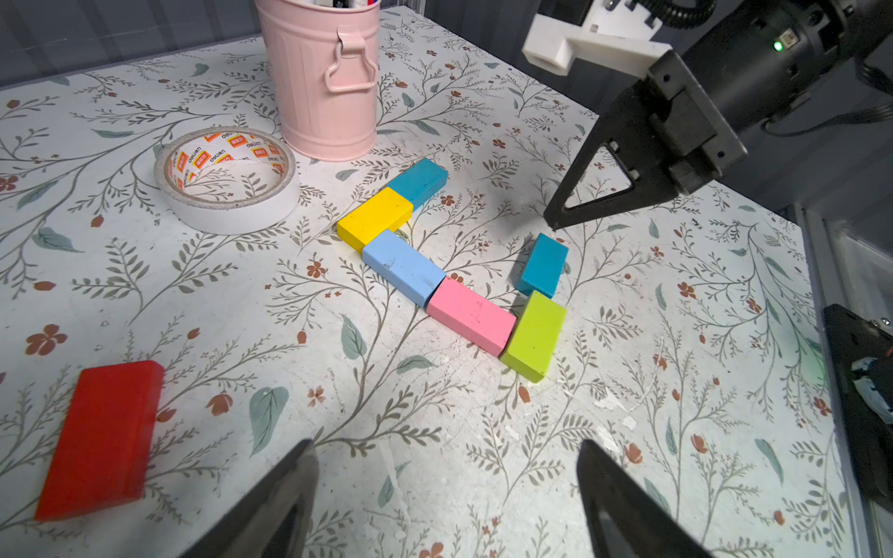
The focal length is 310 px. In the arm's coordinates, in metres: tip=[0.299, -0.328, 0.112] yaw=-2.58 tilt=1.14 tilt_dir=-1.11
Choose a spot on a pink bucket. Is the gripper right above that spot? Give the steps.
Pink bucket: at (321, 41)
Spot straight below the gripper: (409, 492)
Offset right in the image: about -0.093 m
Offset up in the image: about 0.246 m
Image right, in the arm's axes = (cos(yaw), sin(yaw)) = (cos(-2.58), sin(-2.58)) = (-0.846, -0.533)
Image up, in the arm's axes = (-sin(yaw), cos(yaw)) = (0.533, -0.846)
Move = offset right * image right + offset up * image up = -0.093 * (-0.846, -0.533) + 0.246 * (0.533, -0.846) = (0.210, -0.159) m
Goal = tip + move = (0.299, -0.328) + (0.210, -0.159) = (0.509, -0.487) m
Length of the move = sqrt(0.210^2 + (-0.159)^2) = 0.263 m
Lined up (within 0.02 m)? 0.263 >= 0.02, so no
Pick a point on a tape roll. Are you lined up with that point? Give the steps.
Tape roll: at (224, 171)
Spot straight below the gripper: (409, 492)
Offset right in the image: about -0.173 m
Offset up in the image: about 0.213 m
Image right, in the arm's axes = (cos(yaw), sin(yaw)) = (cos(-2.58), sin(-2.58)) = (-0.846, -0.533)
Image up, in the arm's axes = (-sin(yaw), cos(yaw)) = (0.533, -0.846)
Move = offset right * image right + offset up * image up = -0.173 * (-0.846, -0.533) + 0.213 * (0.533, -0.846) = (0.260, -0.088) m
Goal = tip + move = (0.299, -0.328) + (0.260, -0.088) = (0.559, -0.416) m
Length of the move = sqrt(0.260^2 + (-0.088)^2) = 0.274 m
Lined up (within 0.02 m)? 0.274 >= 0.02, so no
